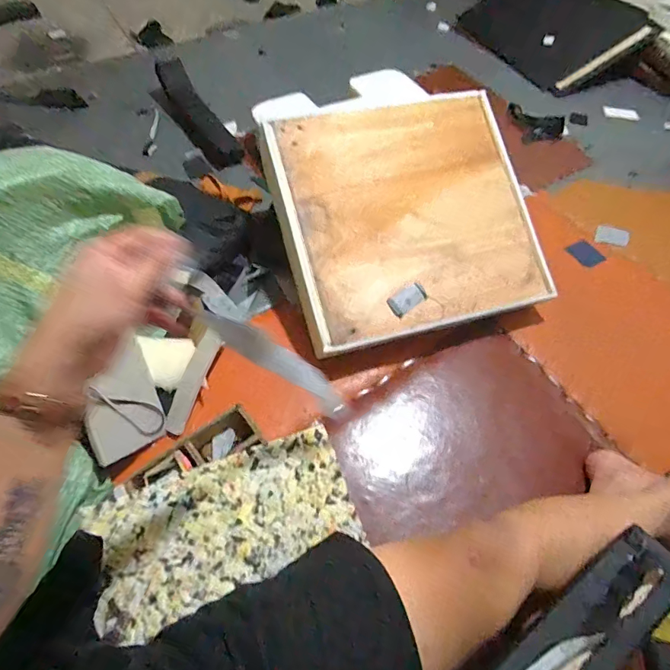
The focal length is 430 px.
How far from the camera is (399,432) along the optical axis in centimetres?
83.5

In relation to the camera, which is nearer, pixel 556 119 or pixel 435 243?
pixel 435 243

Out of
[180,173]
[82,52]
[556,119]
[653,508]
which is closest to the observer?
[653,508]

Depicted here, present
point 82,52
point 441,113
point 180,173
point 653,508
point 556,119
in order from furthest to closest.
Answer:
point 82,52 > point 556,119 > point 180,173 > point 441,113 > point 653,508

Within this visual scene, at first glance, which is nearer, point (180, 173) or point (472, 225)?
point (472, 225)

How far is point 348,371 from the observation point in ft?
2.92

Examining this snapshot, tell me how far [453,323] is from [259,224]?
539 mm

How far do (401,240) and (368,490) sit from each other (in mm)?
502

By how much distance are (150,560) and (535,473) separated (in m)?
0.65

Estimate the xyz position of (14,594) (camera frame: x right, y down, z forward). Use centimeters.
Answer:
(-23.3, 18.8, 31.1)

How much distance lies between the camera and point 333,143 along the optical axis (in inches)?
36.05

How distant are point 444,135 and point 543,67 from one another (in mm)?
1165

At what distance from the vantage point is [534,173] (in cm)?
137.1

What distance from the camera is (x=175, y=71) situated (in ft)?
4.51

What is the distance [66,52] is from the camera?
1.78 metres

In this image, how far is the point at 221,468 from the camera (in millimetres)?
648

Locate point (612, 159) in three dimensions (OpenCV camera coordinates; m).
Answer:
(0.888, -0.561, 1.367)

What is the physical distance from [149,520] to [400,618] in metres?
0.37

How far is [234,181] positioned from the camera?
3.916 ft

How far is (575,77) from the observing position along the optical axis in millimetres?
1580

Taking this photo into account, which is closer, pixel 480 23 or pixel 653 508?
pixel 653 508

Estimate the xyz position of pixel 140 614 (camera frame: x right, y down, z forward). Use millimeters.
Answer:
(-250, 359, 548)

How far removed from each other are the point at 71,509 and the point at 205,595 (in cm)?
26.3
